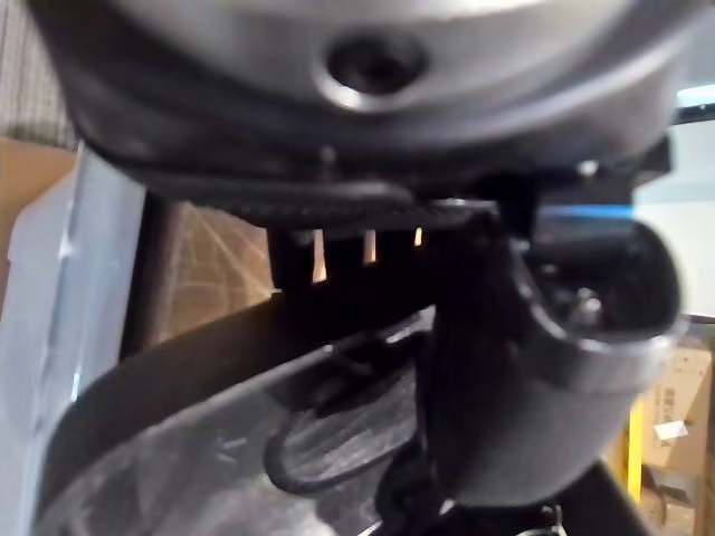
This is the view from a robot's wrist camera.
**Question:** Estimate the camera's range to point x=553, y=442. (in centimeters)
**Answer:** 6.4 cm

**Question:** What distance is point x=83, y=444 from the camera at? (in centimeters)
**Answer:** 6.1 cm

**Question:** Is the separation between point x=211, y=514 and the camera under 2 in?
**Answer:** no

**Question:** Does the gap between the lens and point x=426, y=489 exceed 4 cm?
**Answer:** yes

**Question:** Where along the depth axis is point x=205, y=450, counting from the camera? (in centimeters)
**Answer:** 6.9 cm

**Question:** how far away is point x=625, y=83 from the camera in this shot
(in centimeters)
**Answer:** 4.9 cm

